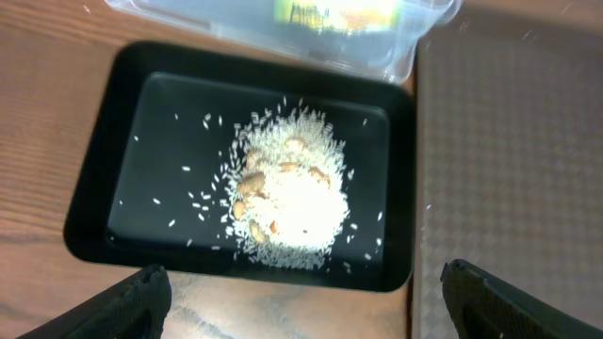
Input: Ignore everything else; how wide is the black tray? Answer in a sentence.
Output: That'd be about 202 mm.
Input: Estimate the distance from the camera to the black tray. Answer in a sentence.
Output: Its depth is about 298 mm.
Input: What does the black tray measure lengthwise? Answer in a sentence.
Output: I'd put the black tray at 294 mm.
